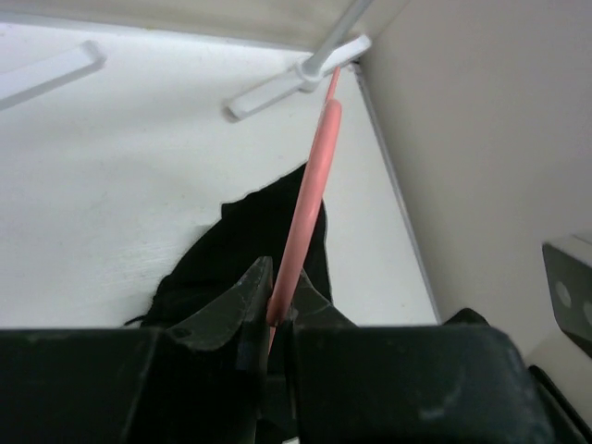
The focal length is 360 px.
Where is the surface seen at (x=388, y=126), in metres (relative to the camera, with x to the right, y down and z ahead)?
(0.189, -0.211, 0.754)

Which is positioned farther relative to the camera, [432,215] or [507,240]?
[432,215]

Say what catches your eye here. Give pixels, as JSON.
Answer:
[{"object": "hanger", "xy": [310, 198]}]

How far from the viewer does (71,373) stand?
0.031 metres

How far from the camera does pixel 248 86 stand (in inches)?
24.51

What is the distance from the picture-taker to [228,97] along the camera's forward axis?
0.598m

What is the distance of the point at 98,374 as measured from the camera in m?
0.031

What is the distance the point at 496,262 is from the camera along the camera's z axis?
0.605 metres

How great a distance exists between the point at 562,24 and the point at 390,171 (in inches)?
13.30

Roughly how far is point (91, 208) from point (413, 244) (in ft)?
1.787

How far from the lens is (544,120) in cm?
51.4

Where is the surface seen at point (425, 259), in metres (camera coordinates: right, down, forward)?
(0.251, 0.063, 0.711)

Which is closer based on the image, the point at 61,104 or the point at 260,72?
the point at 61,104

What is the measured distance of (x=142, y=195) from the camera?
49.2cm

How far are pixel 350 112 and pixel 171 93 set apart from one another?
34.2cm

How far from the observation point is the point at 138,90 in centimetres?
53.0

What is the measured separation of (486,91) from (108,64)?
0.581 m

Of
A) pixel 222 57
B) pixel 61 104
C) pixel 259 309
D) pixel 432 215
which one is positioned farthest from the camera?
pixel 432 215
